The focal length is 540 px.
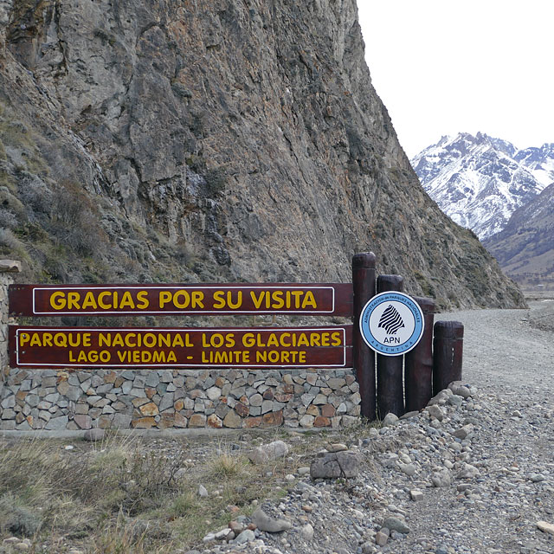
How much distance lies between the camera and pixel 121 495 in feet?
15.2

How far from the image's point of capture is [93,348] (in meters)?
7.50

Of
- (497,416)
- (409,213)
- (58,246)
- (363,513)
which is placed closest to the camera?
(363,513)

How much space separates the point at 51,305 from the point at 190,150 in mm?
15985

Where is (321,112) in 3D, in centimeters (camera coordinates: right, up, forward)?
(288, 1059, 3488)

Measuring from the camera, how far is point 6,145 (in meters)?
14.8

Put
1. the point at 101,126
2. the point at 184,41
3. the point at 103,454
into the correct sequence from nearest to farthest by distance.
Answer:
the point at 103,454, the point at 101,126, the point at 184,41

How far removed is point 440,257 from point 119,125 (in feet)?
110

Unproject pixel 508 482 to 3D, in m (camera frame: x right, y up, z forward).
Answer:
(2.14, -1.90, 4.99)

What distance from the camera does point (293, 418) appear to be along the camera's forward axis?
726 centimetres

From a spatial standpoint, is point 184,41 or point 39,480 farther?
point 184,41

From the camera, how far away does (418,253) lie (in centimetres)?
4347

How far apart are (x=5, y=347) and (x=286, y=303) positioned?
394cm

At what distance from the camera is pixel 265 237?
2338 cm

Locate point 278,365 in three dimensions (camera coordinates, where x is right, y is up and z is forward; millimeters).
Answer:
(18, -1218, 7418)

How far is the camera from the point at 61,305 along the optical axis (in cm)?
746

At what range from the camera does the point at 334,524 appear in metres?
4.23

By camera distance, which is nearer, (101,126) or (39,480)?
(39,480)

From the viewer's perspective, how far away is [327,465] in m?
5.00

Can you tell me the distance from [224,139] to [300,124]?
9212mm

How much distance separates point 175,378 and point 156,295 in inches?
46.0

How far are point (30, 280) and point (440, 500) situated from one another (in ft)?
27.9

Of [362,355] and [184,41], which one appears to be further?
[184,41]
